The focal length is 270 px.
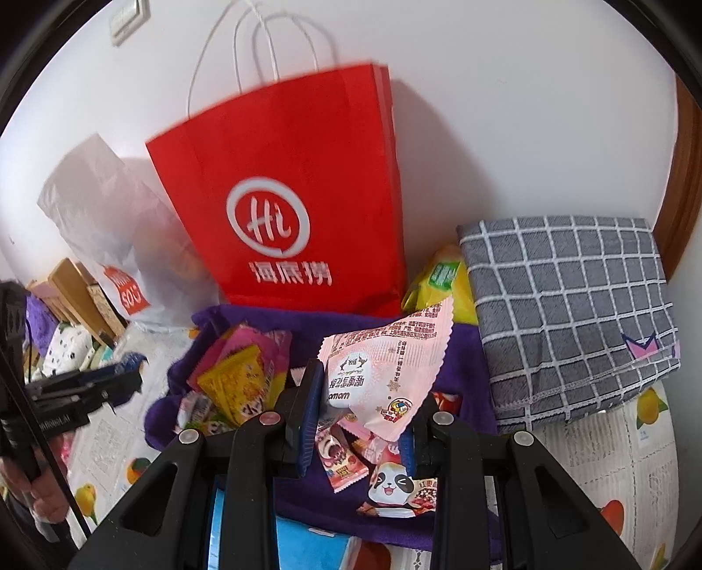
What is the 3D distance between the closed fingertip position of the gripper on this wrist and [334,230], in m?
0.14

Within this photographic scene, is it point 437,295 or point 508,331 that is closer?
point 508,331

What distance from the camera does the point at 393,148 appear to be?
0.20 meters

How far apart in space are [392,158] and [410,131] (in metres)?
0.09

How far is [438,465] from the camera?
0.07m

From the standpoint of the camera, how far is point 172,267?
288 millimetres

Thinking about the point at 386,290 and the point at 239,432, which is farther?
the point at 386,290

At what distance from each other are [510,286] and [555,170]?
0.17 meters

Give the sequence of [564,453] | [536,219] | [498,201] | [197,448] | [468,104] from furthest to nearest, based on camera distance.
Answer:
[498,201] → [536,219] → [468,104] → [564,453] → [197,448]

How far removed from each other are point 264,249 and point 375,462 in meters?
0.22

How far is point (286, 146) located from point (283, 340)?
0.663 ft

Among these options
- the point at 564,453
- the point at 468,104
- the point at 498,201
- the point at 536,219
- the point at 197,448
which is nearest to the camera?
the point at 197,448

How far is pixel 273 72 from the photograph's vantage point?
20.9 centimetres

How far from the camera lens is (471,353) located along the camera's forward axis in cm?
23.9

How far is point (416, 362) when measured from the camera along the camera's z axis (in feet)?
0.28

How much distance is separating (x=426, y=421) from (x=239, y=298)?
306 millimetres

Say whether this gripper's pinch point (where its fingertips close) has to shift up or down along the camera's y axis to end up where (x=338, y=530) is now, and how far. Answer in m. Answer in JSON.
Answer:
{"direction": "down", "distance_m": 0.130}

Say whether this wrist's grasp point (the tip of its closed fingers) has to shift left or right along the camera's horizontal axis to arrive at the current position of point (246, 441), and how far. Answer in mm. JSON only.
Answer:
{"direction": "left", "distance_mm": 33}

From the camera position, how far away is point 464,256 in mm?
282

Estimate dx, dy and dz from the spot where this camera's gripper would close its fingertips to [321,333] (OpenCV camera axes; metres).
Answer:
(-0.041, 0.004, 0.175)

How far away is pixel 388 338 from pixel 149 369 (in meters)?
0.40

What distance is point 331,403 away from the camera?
0.09 meters

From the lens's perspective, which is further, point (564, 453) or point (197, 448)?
point (564, 453)

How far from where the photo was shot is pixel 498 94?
0.643 ft

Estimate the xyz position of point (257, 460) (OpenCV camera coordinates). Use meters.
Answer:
(-0.026, 0.043, 0.059)

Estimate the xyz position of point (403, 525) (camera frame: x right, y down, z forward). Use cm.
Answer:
(3.5, 17.1, 14.8)

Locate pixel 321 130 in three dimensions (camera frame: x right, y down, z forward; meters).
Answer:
(-0.025, -0.119, 0.165)
